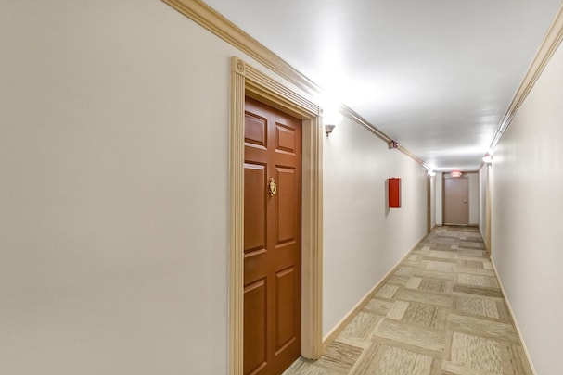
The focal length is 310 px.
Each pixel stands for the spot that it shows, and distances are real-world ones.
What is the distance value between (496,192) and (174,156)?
201 inches

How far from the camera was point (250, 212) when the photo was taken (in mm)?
1934

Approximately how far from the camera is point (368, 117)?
3.45 metres

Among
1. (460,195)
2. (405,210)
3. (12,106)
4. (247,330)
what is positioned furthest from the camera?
(460,195)

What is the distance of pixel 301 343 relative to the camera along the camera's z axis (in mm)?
2517

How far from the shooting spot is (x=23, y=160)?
885mm

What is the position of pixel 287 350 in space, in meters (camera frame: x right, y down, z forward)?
(0.04, 1.25, 2.34)

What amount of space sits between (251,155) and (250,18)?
75 centimetres

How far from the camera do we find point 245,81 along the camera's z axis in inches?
68.1

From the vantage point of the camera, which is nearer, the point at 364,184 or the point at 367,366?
the point at 367,366

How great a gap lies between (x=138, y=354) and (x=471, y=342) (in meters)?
2.89

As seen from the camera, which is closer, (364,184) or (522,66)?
(522,66)

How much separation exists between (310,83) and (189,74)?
1156 millimetres

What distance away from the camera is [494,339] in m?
2.83

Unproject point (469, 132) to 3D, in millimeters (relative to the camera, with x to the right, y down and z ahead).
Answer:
(2675, -777, 4354)

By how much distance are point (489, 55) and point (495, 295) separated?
340 cm

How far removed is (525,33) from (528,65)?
0.52m

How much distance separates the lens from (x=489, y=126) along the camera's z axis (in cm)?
394

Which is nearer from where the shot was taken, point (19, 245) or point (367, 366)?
point (19, 245)

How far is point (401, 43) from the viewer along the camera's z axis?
5.75 ft

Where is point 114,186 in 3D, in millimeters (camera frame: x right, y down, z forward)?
(-605, -3, 1111)

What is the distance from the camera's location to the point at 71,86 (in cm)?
99

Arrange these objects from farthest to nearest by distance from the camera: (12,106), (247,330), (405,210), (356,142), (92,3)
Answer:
1. (405,210)
2. (356,142)
3. (247,330)
4. (92,3)
5. (12,106)
